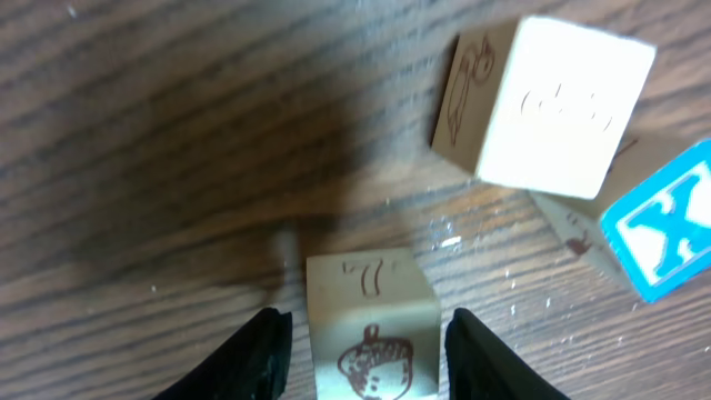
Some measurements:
- After a quarter turn to the right, which edge would the white picture cube at [549, 76] be closer to, the bottom or top?
- bottom
- If the arm jogs its gripper a bit to the right in the camera image, does that move it toward or away from the blue-faced cube at [638, 231]?
- toward
- If the gripper must move toward the blue-faced cube at [638, 231], should it shift right or left in the camera image?
- right
